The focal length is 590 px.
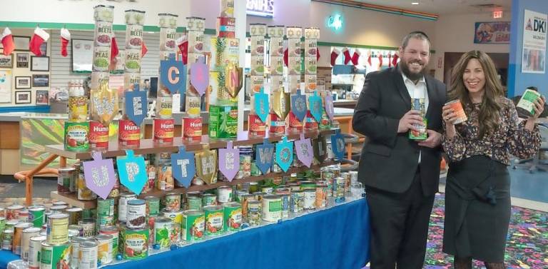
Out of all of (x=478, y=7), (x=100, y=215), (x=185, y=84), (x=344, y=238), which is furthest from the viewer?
(x=478, y=7)

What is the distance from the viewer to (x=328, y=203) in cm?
383

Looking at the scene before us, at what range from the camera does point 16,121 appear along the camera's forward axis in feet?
27.9

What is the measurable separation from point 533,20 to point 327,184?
7.08 meters

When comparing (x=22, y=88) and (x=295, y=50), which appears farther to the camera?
(x=22, y=88)

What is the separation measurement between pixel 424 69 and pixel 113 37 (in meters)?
1.86

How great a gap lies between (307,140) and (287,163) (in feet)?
0.88

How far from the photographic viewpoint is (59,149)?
274cm

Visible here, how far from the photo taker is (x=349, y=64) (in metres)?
15.9

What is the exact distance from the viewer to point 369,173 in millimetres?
3697

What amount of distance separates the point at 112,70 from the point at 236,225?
103cm

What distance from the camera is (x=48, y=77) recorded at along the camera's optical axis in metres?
11.0

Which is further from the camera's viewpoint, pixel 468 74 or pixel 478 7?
pixel 478 7

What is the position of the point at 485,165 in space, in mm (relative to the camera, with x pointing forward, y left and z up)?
(3451, -1243, -184)

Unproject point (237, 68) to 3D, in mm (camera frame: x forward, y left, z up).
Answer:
(3338, 205, 373)

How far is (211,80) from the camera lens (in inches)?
132

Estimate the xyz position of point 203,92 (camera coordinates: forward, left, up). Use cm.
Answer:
(327, 39, 23)

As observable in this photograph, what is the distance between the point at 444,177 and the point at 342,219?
21.9 ft

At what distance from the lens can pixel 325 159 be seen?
163 inches

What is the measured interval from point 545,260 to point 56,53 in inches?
356

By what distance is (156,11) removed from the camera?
930 cm

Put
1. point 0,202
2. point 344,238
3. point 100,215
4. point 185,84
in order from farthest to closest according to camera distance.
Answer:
point 0,202 > point 344,238 > point 185,84 > point 100,215

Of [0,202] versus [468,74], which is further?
[0,202]
